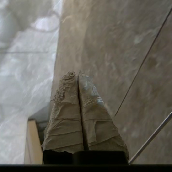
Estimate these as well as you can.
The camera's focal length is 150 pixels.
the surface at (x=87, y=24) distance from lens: 43.9 centimeters
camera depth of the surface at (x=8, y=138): 98.2 centimeters
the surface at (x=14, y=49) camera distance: 60.8 centimeters
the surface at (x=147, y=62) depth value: 26.7 centimeters
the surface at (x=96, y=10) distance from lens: 38.8 centimeters
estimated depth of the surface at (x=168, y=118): 24.3 centimeters
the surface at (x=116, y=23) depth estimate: 32.6 centimeters
